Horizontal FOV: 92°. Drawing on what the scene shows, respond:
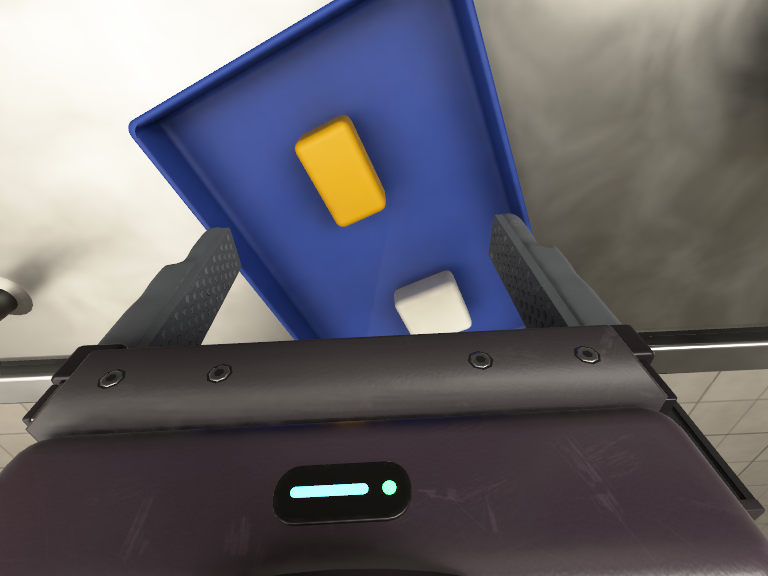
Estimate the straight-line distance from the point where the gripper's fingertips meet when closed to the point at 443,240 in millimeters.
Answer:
59

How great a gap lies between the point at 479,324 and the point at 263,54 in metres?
0.183

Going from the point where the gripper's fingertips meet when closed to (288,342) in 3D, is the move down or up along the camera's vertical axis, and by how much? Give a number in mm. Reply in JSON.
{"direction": "down", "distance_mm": 32}

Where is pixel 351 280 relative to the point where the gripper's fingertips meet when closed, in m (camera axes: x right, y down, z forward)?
(-0.010, 0.016, 0.054)

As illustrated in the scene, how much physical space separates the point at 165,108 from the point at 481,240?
0.157m

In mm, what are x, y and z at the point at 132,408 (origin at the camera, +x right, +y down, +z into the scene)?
(-44, 21, 66)

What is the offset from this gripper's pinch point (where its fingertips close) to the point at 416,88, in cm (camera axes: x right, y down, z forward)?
(2.3, -6.6, 0.0)

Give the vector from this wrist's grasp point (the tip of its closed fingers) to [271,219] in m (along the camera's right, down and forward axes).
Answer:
(-0.050, -0.015, 0.032)

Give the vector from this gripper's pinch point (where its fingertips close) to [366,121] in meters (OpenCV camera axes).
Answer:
(0.001, -0.055, 0.007)

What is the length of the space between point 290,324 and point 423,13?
160 mm

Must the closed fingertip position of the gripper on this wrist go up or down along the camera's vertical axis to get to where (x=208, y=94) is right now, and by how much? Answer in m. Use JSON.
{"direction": "up", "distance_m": 0.063}

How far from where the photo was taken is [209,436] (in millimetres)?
60

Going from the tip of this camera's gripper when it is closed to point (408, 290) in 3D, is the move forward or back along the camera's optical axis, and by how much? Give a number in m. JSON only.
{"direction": "forward", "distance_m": 0.047}

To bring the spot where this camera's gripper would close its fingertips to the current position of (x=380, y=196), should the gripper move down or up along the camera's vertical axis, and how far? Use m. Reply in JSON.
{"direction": "up", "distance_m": 0.021}

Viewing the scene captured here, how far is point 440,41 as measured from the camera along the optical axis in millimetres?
153

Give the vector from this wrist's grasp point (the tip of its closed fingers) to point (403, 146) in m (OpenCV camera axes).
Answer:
(0.018, -0.046, 0.013)

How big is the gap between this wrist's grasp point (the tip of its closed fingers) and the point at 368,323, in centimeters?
8.5

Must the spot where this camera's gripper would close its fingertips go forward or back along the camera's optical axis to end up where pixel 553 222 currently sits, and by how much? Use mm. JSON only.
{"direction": "forward", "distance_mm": 43}

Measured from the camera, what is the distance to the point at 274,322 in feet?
0.794

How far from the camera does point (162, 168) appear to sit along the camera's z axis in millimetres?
158
